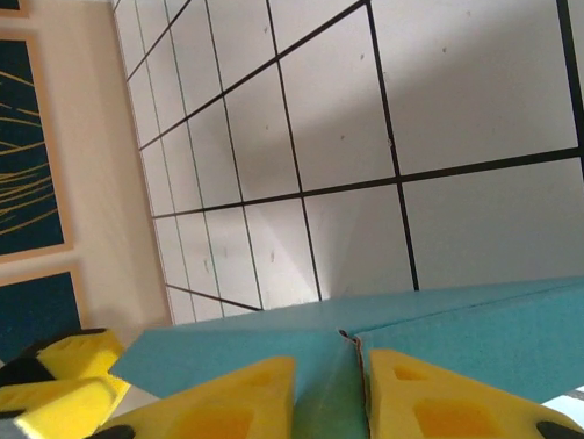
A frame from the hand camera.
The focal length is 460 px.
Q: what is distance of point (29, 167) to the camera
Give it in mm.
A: Point (29, 167) sits about 696 mm away.
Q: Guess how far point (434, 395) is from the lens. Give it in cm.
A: Point (434, 395) sits about 7.0 cm away.
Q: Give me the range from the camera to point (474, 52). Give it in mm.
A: 196 mm from the camera.
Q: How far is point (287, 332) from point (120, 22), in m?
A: About 0.658 m, straight-line.
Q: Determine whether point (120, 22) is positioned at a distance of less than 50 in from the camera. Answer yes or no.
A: yes
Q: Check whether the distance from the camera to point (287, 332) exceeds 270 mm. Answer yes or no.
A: no
